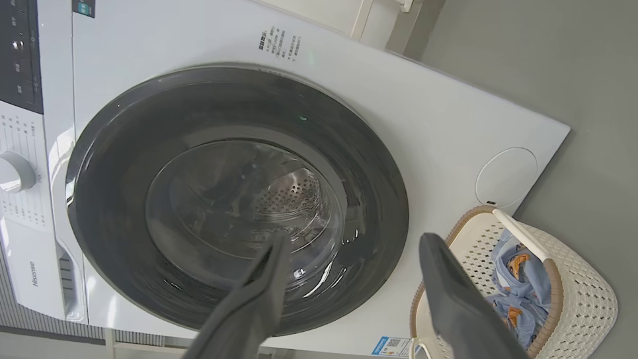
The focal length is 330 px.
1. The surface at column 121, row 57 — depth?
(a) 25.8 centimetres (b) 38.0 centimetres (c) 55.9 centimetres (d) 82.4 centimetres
b
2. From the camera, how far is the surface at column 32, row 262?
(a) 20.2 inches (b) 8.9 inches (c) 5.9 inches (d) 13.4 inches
a
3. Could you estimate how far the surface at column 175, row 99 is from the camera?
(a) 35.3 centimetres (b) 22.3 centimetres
a
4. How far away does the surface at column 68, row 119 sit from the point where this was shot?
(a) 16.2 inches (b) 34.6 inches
a
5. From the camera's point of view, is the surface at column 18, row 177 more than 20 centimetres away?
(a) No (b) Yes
b
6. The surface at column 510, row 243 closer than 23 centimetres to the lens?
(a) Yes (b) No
b
